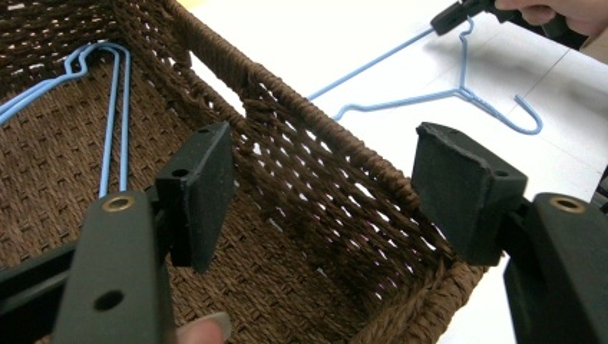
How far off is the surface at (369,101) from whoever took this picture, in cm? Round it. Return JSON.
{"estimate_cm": 35}
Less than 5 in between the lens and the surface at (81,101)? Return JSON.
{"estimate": false}
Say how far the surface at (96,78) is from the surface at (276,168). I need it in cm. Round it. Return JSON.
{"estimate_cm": 24}
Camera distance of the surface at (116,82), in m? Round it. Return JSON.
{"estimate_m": 0.31}
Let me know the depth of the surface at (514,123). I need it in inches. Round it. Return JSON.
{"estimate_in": 14}
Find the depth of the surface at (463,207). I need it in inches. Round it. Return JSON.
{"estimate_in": 3}
